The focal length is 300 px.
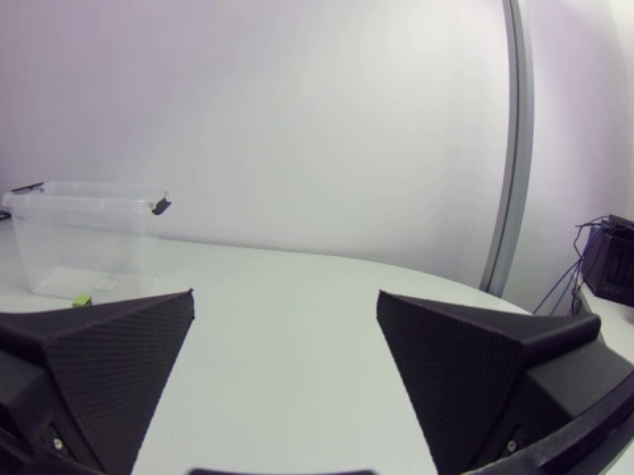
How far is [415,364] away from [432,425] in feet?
0.064

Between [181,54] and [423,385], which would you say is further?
[181,54]

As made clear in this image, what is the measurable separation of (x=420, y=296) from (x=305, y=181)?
409 millimetres

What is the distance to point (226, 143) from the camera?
2.379 feet

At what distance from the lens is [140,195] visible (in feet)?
1.632

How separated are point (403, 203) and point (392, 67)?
0.387m

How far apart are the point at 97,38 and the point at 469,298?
1240 millimetres

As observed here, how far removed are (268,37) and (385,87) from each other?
1.120 feet

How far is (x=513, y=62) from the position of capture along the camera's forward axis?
0.531 meters

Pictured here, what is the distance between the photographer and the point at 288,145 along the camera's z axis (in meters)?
0.748

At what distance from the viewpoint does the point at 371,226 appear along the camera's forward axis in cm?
83.7

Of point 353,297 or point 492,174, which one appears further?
point 492,174

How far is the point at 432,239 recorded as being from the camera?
87.1 cm

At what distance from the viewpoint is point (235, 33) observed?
64.1cm

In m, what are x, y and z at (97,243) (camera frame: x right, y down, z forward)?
(-0.318, 0.013, 0.353)

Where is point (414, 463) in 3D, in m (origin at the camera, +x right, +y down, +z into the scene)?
(0.098, 0.217, 0.216)

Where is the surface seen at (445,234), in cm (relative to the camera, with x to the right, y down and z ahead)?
(40.0, -0.7, 87.3)

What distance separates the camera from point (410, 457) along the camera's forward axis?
225 millimetres

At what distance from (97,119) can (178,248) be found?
46.8cm

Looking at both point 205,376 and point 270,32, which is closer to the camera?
point 205,376

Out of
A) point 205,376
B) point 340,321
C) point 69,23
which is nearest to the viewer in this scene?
point 205,376

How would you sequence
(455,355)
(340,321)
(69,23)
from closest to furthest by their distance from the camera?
(455,355)
(340,321)
(69,23)

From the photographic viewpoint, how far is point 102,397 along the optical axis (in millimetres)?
45
